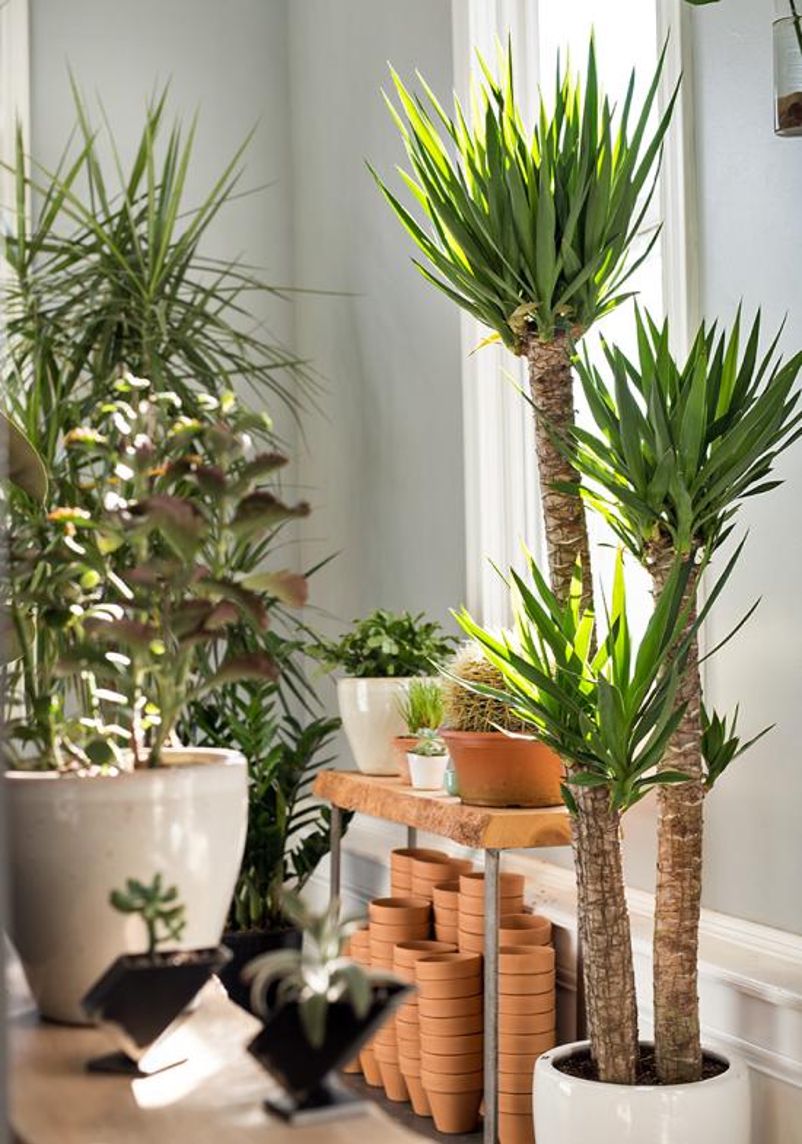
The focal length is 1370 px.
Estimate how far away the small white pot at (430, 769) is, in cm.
225.8
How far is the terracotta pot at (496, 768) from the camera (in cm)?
199.2
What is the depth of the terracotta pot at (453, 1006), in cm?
205.7
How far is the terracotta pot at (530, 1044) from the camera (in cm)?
211.3
